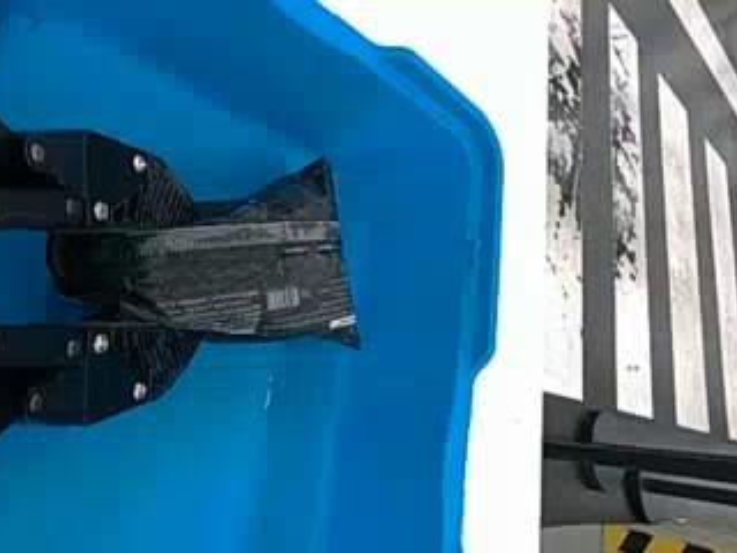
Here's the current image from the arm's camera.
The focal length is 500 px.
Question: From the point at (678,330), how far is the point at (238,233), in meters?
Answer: Around 3.305 m.

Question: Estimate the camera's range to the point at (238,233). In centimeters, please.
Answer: Around 17.3 cm.

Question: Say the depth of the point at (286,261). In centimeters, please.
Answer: Around 19.1 cm.

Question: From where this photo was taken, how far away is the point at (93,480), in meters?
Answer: Around 0.177 m.

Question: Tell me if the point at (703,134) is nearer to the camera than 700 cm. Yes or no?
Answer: Yes.

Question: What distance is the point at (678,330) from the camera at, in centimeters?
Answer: Around 290.6 cm.

